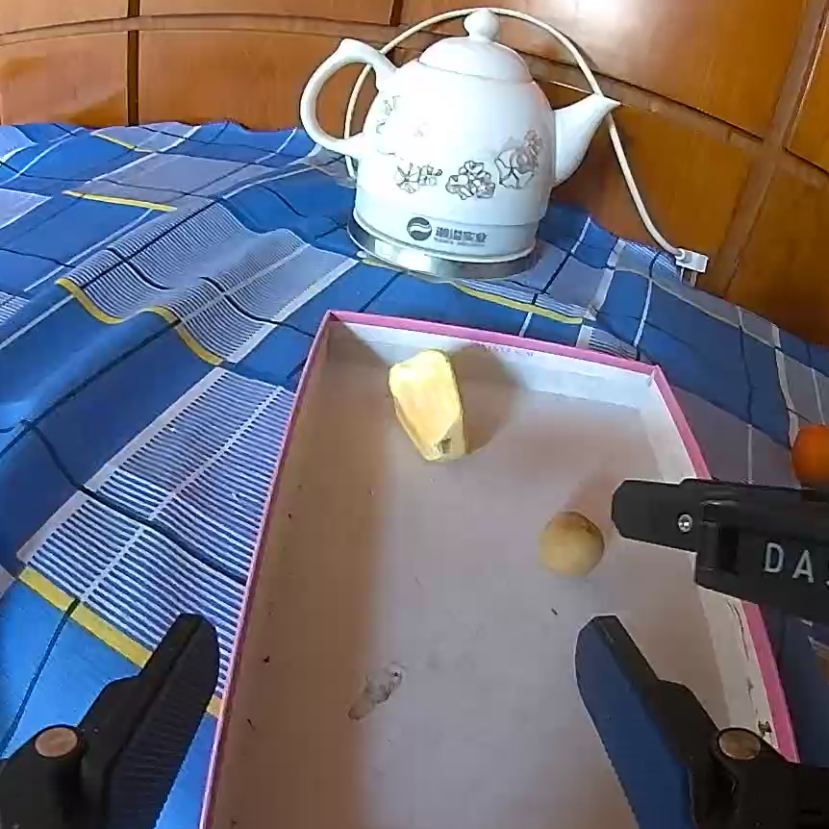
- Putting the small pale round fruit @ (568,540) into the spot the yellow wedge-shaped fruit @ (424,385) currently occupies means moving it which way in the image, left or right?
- left
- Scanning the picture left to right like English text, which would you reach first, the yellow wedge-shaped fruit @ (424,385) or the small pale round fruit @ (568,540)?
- the yellow wedge-shaped fruit
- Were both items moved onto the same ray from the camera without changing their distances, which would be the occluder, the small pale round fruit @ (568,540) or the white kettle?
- the small pale round fruit
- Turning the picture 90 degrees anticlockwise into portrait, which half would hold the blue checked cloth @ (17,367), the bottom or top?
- bottom
